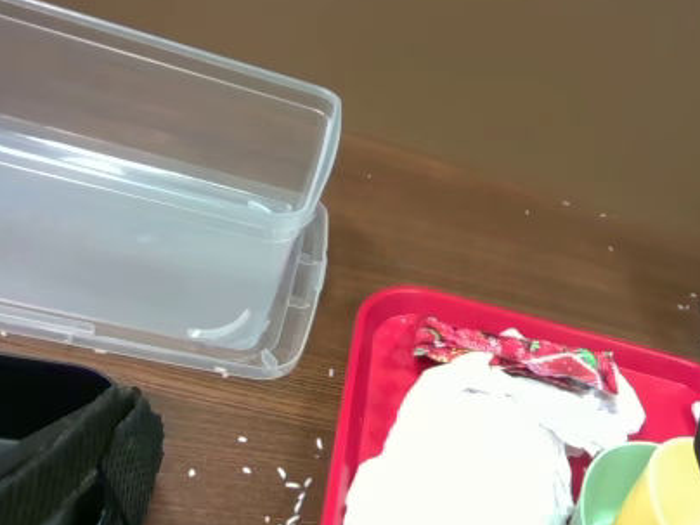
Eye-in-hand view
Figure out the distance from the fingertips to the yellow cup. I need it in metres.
about 0.167 m

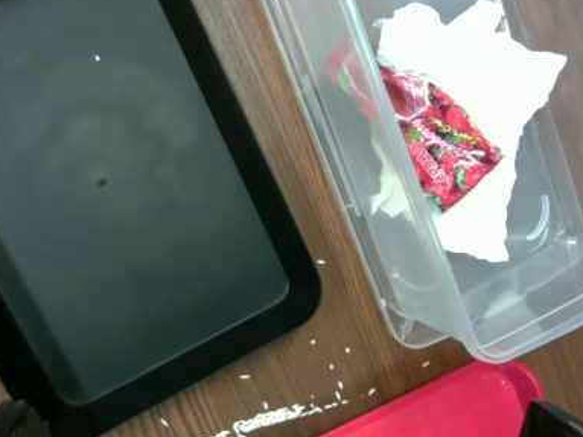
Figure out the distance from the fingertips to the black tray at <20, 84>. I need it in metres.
about 0.290 m

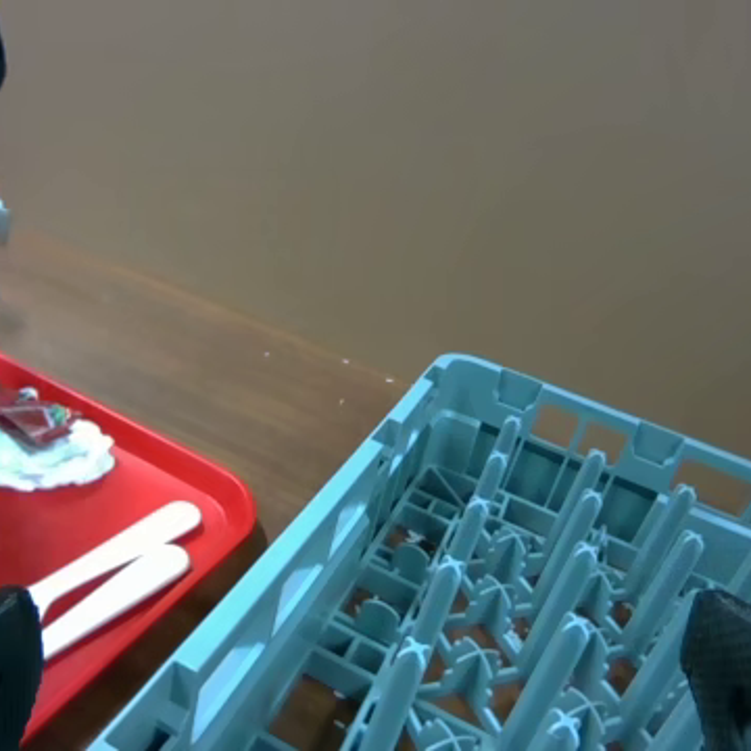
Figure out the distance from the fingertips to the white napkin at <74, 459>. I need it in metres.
about 0.349 m

